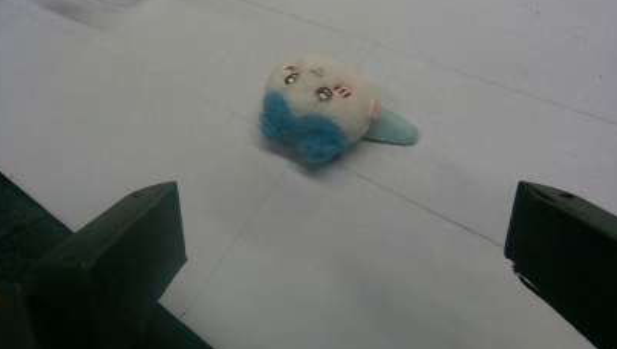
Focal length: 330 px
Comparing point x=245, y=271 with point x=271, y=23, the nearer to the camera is point x=245, y=271.
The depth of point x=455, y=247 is 0.158 m.
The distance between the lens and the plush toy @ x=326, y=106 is 0.166 m.
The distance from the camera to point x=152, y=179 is 0.199 m.
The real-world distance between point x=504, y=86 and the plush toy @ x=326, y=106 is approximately 0.112 m.
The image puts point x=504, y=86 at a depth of 0.195 m.
